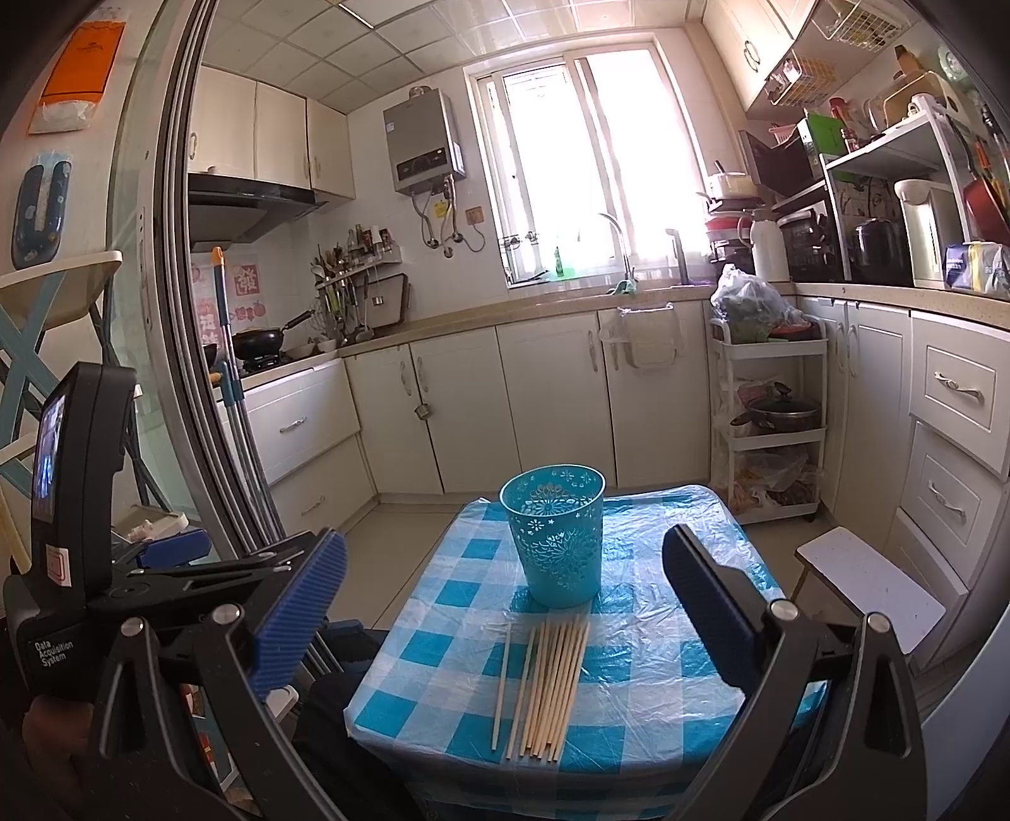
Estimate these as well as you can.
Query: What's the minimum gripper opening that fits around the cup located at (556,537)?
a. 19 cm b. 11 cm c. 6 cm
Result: b. 11 cm
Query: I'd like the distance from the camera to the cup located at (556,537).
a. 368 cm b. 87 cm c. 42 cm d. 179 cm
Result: c. 42 cm
